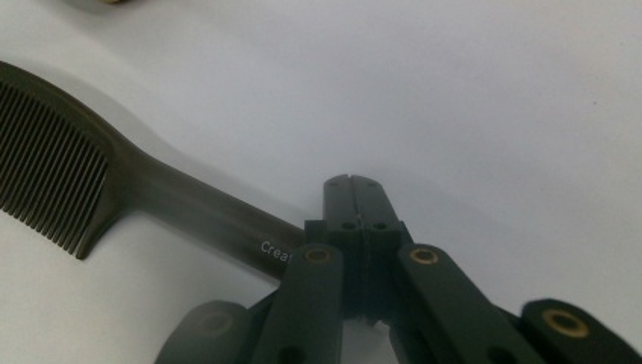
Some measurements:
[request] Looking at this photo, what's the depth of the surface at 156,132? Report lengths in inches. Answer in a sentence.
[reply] It's about 5.3 in away.
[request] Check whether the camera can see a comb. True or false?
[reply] True
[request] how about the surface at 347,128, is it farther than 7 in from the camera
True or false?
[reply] False
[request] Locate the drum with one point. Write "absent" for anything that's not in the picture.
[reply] absent
